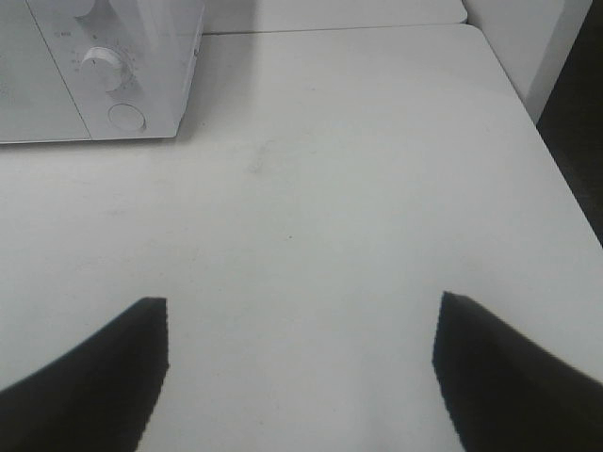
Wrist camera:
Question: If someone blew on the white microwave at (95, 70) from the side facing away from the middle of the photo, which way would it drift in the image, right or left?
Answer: right

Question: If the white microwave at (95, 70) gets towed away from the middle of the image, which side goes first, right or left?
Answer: left

